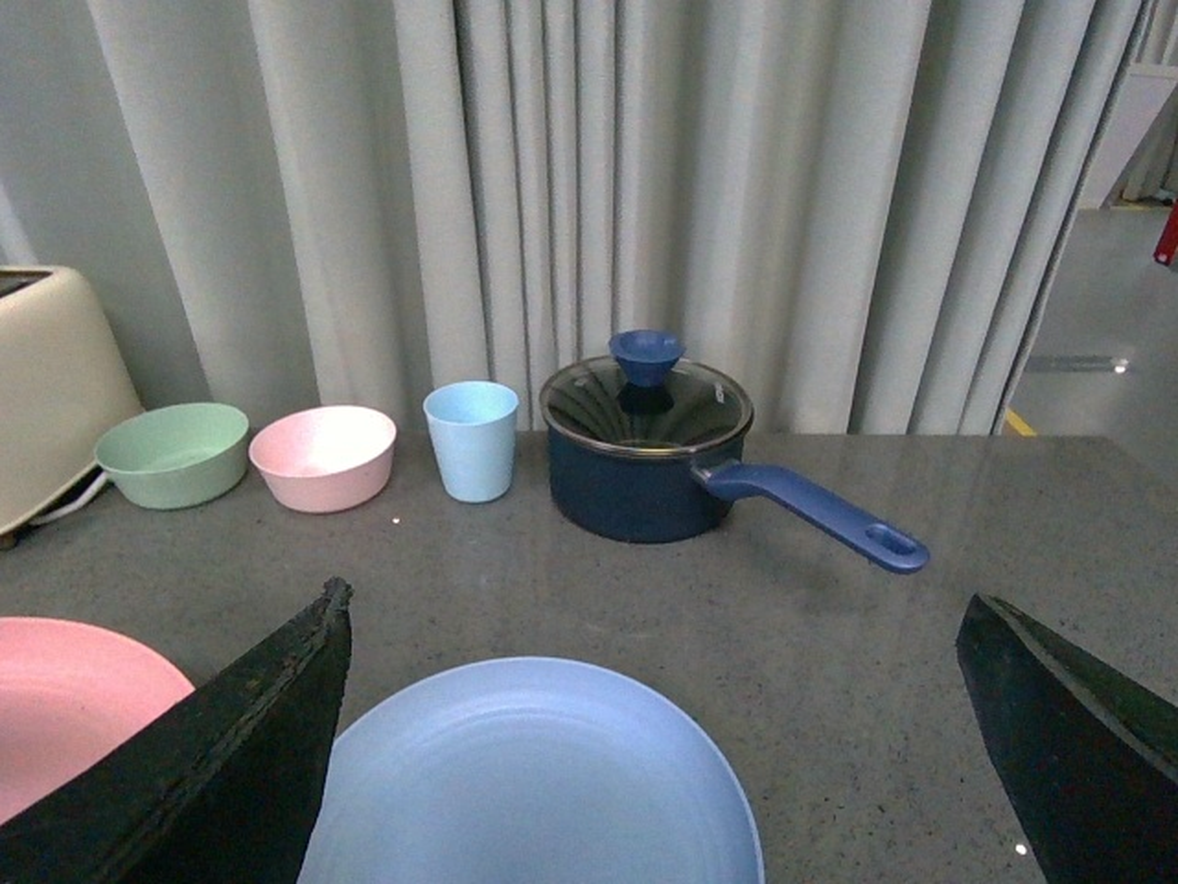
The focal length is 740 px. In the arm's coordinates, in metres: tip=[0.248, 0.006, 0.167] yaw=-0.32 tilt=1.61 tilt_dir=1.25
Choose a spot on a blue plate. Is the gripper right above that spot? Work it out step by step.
Blue plate: pixel (536, 776)
Where the gripper would land: below the picture
Error right in the picture ≈ -0.044 m
Error up in the picture ≈ 0.186 m
Picture right, in the arm's axes = (cos(yaw), sin(yaw)) = (cos(-0.32), sin(-0.32)) = (0.949, -0.315)
Picture up, in the arm's axes = (-sin(yaw), cos(yaw)) = (0.315, 0.949)
Move = error right × picture right + error up × picture up = -0.044 × (0.949, -0.315) + 0.186 × (0.315, 0.949) = (0.017, 0.190) m
Goal = tip + move = (0.248, 0.006) + (0.017, 0.190) = (0.265, 0.196) m
Distance to move = √(0.017² + 0.190²) = 0.191 m
Lined up (within 0.02 m)? 0.191 ≥ 0.02, so no
